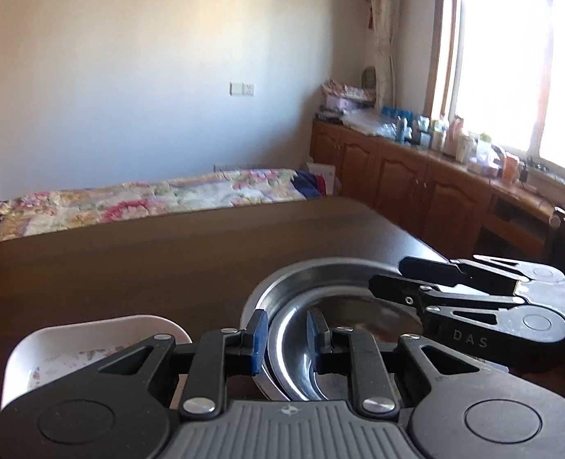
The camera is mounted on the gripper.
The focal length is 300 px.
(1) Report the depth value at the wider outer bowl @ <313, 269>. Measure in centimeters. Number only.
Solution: 21.6
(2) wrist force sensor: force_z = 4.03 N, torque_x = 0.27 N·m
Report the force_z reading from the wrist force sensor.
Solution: The force_z reading is 4.03 N.
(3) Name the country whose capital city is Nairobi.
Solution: Nairobi is the capital of Kenya.
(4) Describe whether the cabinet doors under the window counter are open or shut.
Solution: The cabinet doors are shut.
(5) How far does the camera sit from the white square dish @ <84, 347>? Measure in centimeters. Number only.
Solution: 18.9
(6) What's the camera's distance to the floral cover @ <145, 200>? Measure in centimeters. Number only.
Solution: 111.9
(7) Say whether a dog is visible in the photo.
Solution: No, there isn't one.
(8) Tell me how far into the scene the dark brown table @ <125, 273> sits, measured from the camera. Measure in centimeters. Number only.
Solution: 29.7
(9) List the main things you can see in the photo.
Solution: There are metal bowls, a white dish, a brown table, a floral cloth, wooden cabinets, a window and black gripper parts.
